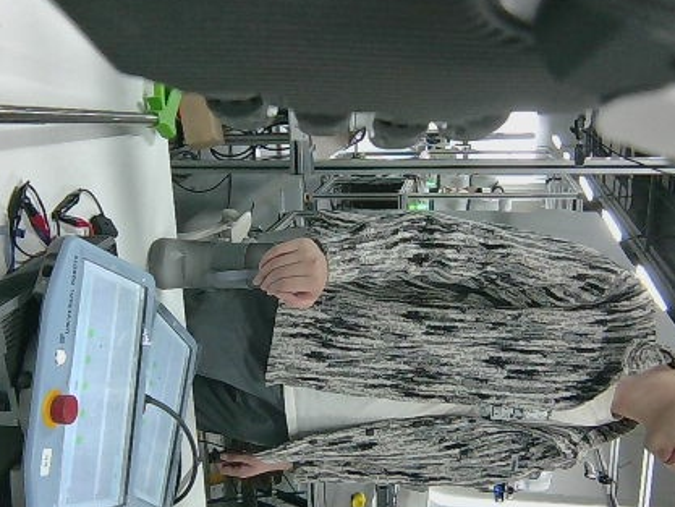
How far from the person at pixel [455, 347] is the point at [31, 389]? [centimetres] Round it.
70cm
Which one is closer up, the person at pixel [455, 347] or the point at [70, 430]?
The point at [70, 430]
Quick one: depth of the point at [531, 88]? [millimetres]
96mm
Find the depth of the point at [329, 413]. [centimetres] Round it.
129cm
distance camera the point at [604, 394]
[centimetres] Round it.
121cm
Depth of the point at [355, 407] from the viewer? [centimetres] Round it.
128cm
